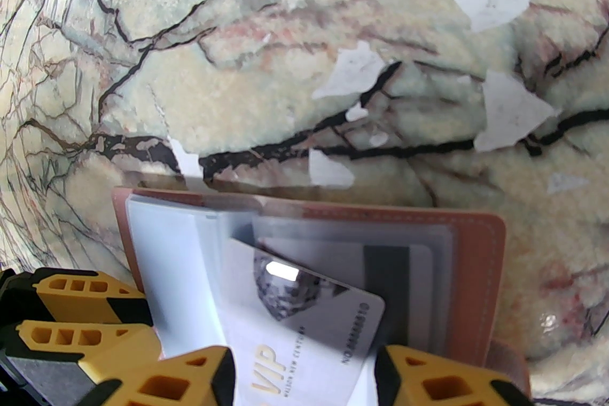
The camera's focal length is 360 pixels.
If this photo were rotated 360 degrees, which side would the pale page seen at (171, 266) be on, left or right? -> left
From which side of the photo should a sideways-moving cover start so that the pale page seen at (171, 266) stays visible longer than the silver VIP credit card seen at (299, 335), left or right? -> right
